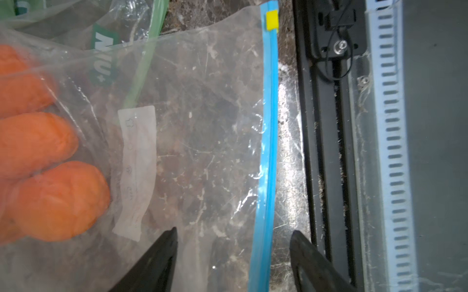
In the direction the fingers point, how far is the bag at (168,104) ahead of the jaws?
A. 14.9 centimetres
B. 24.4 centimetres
A. 14.9 centimetres
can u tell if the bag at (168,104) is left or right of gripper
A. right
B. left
B. left
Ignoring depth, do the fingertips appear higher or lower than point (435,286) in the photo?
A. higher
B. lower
A. higher
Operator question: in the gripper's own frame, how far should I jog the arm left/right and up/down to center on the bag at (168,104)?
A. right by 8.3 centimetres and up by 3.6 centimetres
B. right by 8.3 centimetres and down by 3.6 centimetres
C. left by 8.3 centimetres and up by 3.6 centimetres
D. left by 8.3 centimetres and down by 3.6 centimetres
C. left by 8.3 centimetres and up by 3.6 centimetres
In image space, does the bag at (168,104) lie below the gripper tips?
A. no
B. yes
A. no
